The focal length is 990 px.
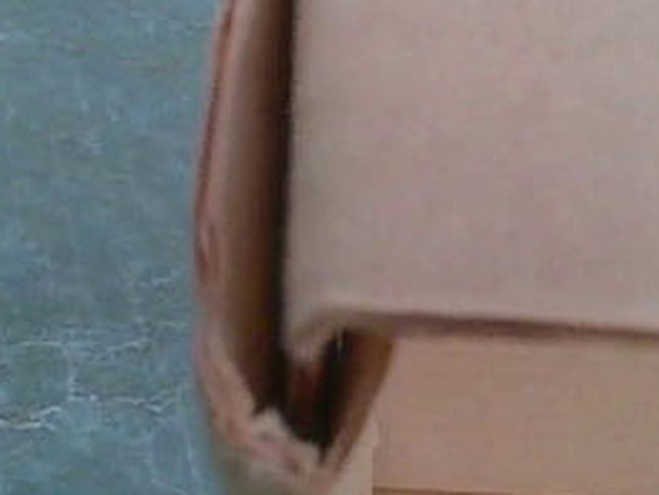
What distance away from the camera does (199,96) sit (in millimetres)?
377

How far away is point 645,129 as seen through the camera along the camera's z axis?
0.157 ft

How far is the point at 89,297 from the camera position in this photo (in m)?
0.287

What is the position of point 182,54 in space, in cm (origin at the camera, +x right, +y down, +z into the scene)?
(-5.7, -7.5, 38.0)

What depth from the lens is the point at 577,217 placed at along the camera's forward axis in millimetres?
46

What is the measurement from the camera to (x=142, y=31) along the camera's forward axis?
365 millimetres

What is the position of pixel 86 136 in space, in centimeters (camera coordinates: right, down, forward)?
(-7.8, -3.6, 31.6)

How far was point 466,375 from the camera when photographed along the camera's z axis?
10.5cm

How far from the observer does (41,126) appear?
301 millimetres

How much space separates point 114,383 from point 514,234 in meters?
0.248

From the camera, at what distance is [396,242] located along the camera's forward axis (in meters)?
0.046

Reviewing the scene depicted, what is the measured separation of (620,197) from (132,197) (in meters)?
0.285

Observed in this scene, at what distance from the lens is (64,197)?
0.972 feet

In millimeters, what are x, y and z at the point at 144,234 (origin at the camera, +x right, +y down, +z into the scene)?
(-59, -4, 318)
